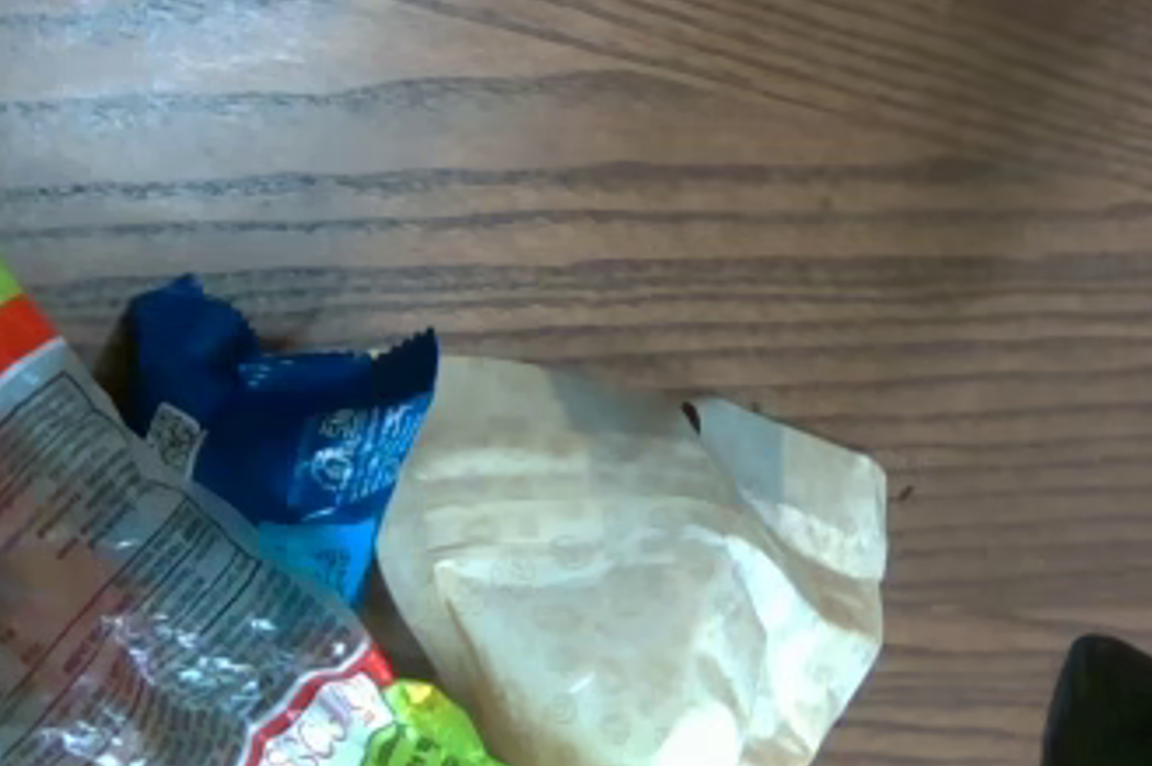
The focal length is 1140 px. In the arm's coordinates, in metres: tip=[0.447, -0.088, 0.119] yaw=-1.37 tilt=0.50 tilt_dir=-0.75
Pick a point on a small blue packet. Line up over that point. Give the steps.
Small blue packet: pixel (281, 428)
Going straight down, the gripper lands at: (170, 400)
Offset right in the picture ≈ 0.015 m
Offset up in the picture ≈ -0.003 m
Picture right, in the arm's axes = (cos(yaw), sin(yaw)) = (cos(-1.37), sin(-1.37)) = (0.199, -0.980)
Picture up, in the arm's axes = (-sin(yaw), cos(yaw)) = (0.980, 0.199)
Move = offset right * picture right + offset up * picture up = 0.015 * (0.199, -0.980) + (-0.003) * (0.980, 0.199) = (0.000, -0.015) m
Target = tip + move = (0.447, -0.088) + (0.000, -0.015) = (0.447, -0.103) m
Distance to move = sqrt(0.000^2 + (-0.015)^2) = 0.015 m
Lined up before the move (within 0.02 m)? 0.015 < 0.02, so yes
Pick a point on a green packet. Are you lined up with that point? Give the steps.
Green packet: pixel (152, 750)
Going straight down, the gripper lands at: (170, 400)
Offset right in the picture ≈ -0.010 m
Offset up in the picture ≈ -0.043 m
Picture right, in the arm's axes = (cos(yaw), sin(yaw)) = (cos(-1.37), sin(-1.37)) = (0.199, -0.980)
Picture up, in the arm's axes = (-sin(yaw), cos(yaw)) = (0.980, 0.199)
Move = offset right * picture right + offset up * picture up = -0.010 * (0.199, -0.980) + (-0.043) * (0.980, 0.199) = (-0.044, 0.001) m
Target = tip + move = (0.447, -0.088) + (-0.044, 0.001) = (0.403, -0.087) m
Distance to move = sqrt((-0.044)^2 + 0.001^2) = 0.044 m
Lined up (within 0.02 m)? 0.044 >= 0.02, so no
